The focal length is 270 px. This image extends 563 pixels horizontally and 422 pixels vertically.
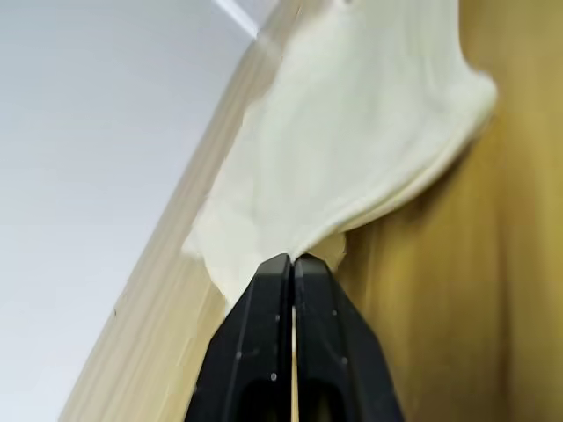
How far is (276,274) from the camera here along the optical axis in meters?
0.076

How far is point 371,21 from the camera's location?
192 mm

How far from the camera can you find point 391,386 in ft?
0.176

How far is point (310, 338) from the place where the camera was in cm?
5.9

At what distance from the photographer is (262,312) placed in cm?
6.4

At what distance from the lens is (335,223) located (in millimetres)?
95

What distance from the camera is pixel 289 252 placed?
86mm

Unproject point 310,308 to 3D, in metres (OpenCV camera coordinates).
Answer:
(0.006, 0.019, 0.065)

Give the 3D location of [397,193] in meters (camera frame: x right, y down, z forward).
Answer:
(0.039, -0.013, 0.095)

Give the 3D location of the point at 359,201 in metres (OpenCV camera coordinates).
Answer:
(0.027, -0.010, 0.097)

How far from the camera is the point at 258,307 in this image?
0.066m

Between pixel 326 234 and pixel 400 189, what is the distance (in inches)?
1.20

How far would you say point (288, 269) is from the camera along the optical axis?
0.265 feet
